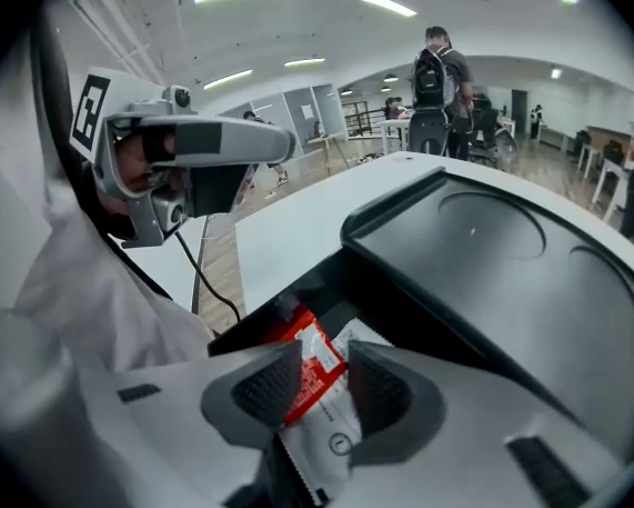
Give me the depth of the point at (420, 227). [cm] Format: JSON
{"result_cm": 10.2}
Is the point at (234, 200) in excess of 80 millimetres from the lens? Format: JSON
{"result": true}
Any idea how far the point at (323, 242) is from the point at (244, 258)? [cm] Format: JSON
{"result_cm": 13.9}
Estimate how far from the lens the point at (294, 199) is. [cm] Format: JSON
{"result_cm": 40.5}
